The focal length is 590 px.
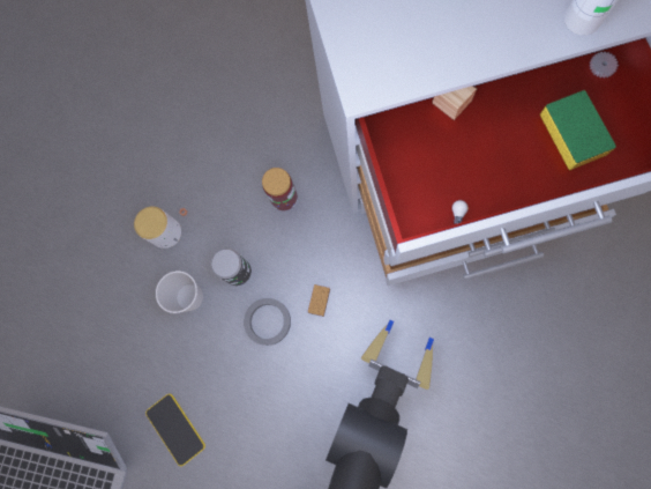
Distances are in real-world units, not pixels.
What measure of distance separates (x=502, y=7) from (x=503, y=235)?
1.119ft

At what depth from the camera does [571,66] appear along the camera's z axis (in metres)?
0.940

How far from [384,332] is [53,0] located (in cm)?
122.9

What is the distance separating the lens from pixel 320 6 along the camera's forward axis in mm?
874

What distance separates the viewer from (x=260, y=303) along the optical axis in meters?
1.323

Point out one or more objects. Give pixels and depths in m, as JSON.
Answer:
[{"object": "box", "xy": [319, 301], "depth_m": 1.309}, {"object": "can", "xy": [157, 227], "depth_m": 1.284}]

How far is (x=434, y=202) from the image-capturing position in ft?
2.986

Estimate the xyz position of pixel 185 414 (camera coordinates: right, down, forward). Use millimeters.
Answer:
(-305, 369, 1306)

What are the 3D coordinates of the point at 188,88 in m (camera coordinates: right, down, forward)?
(-0.345, -0.393, 1.466)

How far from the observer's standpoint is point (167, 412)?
130.6cm

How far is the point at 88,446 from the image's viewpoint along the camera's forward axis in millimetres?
1208

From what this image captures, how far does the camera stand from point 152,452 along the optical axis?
129.9cm

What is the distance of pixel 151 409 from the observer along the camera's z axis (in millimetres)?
1309

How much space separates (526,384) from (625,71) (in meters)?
0.680
